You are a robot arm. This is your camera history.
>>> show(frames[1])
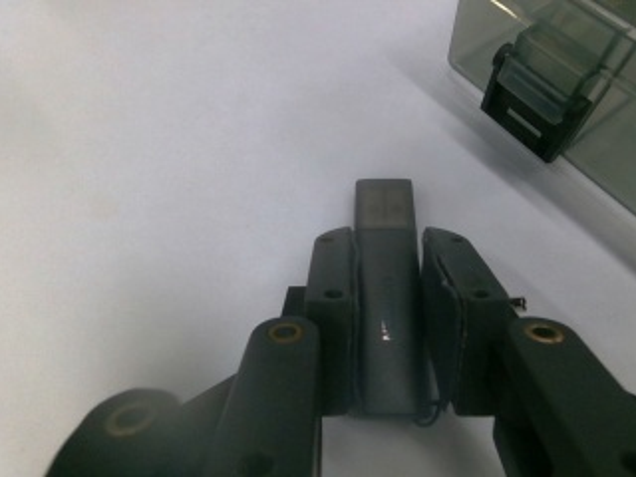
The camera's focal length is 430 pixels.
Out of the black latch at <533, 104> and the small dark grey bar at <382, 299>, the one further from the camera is the black latch.
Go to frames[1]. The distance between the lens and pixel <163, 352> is 11cm.
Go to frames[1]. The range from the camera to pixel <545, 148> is 11cm.
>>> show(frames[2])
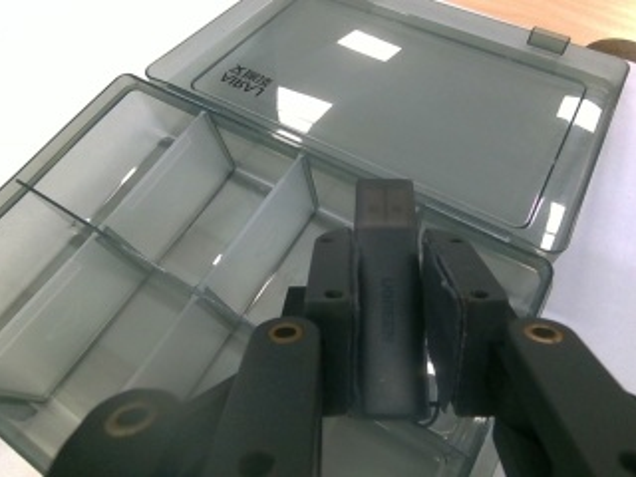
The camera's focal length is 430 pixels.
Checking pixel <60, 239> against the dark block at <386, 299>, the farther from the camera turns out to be pixel <60, 239>.
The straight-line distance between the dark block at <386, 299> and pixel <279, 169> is 13cm.
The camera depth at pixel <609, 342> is 16cm.
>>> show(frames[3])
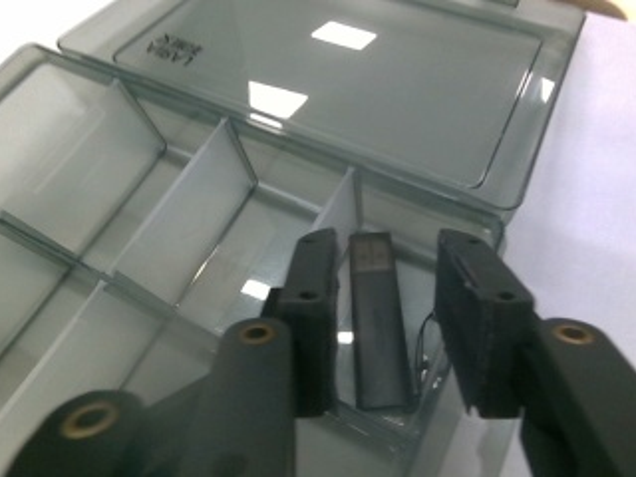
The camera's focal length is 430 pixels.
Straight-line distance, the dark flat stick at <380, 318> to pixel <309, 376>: 7cm.
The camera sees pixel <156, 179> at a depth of 19cm.
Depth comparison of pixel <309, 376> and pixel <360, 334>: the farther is pixel <360, 334>.
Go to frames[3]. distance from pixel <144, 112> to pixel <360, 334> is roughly 12cm
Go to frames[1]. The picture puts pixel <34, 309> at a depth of 12cm.
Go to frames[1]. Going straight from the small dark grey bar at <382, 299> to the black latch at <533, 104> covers 7cm.
